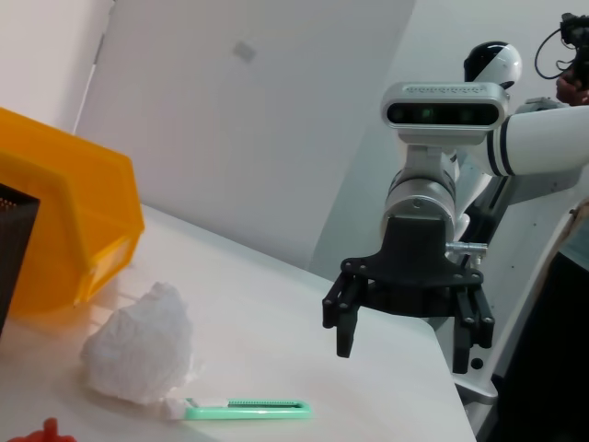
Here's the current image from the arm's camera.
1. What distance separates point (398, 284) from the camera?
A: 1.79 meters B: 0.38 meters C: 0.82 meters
B
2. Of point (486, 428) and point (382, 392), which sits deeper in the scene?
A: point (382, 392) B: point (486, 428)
B
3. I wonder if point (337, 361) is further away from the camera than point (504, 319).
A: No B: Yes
A
